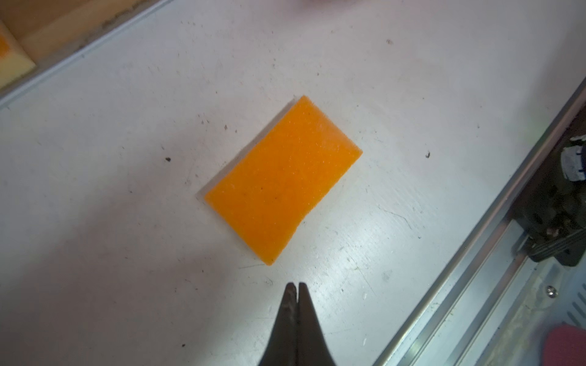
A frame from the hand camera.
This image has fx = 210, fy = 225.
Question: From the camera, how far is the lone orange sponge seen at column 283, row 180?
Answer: 0.162 meters

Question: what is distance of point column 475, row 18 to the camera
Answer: 0.245 meters

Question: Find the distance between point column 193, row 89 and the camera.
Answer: 0.186 meters

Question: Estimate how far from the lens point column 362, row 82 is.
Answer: 0.210 meters

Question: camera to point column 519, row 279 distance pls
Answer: 0.191 meters

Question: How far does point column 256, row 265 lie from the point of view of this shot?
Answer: 0.166 meters

